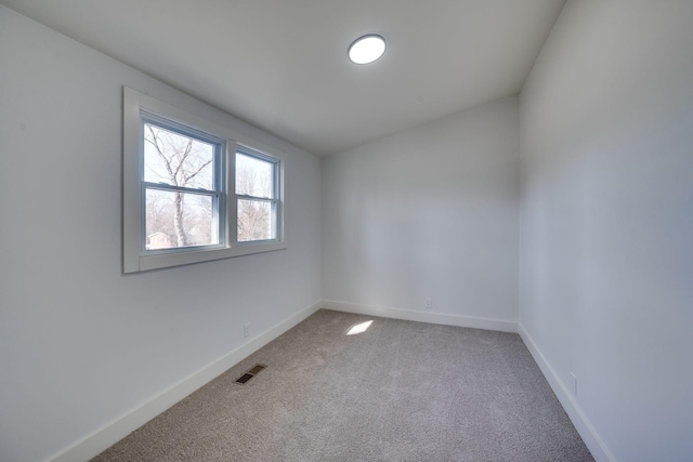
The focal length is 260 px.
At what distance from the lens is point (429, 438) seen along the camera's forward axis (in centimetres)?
157

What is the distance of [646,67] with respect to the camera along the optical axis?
1.09 meters

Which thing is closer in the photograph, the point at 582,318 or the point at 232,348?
the point at 582,318

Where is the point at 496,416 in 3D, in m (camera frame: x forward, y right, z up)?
(1.76, 1.01, -1.25)

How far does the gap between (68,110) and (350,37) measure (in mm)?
1638

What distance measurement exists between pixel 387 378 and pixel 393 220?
6.44 ft

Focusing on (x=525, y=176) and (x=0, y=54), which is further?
(x=525, y=176)

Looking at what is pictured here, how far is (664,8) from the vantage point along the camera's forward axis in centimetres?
99

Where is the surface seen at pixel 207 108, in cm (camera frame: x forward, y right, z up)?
(214, -114, 100)

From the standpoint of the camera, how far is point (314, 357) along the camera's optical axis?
253 centimetres

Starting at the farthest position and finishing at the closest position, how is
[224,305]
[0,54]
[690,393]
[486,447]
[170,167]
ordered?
[224,305]
[170,167]
[486,447]
[0,54]
[690,393]

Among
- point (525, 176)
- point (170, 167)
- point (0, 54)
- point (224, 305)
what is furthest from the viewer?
point (525, 176)

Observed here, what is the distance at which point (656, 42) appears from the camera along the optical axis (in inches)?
40.7

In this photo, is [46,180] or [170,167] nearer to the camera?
[46,180]

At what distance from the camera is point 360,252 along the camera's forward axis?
3.75 metres

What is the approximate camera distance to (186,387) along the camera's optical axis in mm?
1963

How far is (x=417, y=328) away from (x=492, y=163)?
2189 millimetres

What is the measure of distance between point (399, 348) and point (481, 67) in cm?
279

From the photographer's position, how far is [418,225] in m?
3.44

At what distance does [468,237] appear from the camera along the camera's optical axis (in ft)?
10.6

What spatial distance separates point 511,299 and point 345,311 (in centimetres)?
213

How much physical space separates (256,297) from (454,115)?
318 cm

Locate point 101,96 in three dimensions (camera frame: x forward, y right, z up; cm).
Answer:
(149, -140, 77)
